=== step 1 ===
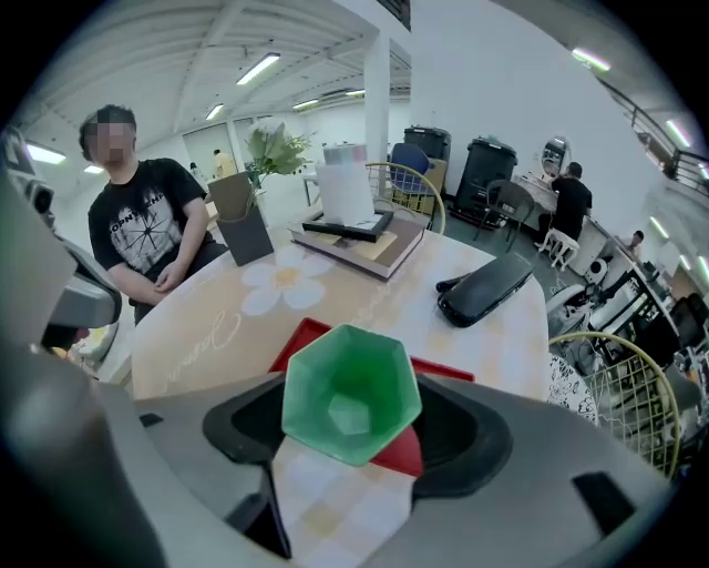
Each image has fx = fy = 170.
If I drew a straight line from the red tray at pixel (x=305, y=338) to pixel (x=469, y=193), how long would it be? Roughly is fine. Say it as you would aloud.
two hundred forty centimetres
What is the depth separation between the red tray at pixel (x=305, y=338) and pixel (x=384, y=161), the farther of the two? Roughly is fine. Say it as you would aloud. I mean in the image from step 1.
one hundred sixty-nine centimetres
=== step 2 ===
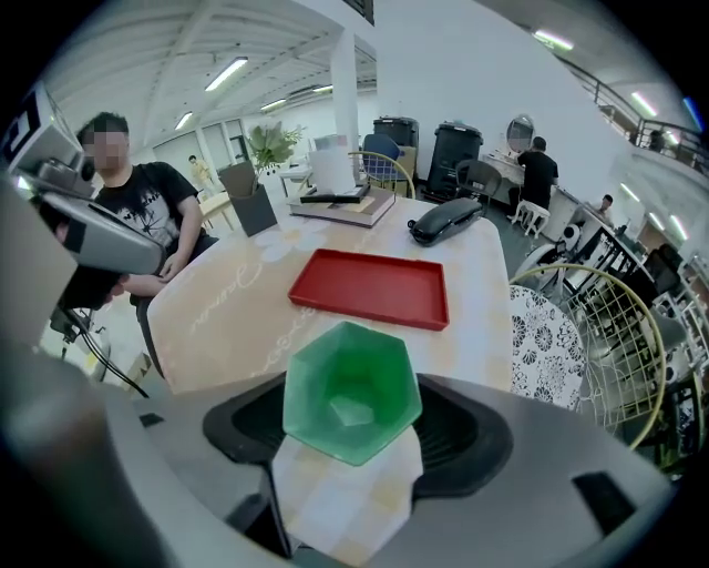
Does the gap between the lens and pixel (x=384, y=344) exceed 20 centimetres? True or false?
false
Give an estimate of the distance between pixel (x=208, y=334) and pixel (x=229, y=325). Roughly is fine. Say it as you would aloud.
four centimetres
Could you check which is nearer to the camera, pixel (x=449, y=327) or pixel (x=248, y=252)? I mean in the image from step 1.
pixel (x=449, y=327)
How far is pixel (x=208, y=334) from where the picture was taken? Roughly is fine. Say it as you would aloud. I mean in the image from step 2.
nineteen centimetres
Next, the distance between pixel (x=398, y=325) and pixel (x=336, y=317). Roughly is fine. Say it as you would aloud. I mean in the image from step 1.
eight centimetres
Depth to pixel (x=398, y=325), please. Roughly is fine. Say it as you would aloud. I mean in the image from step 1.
twenty centimetres
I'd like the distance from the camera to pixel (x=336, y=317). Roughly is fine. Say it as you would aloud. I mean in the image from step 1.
twenty-one centimetres
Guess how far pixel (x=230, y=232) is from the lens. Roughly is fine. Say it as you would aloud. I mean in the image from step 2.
thirty-nine centimetres
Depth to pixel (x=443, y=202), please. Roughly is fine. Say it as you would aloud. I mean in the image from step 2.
one hundred ninety-eight centimetres
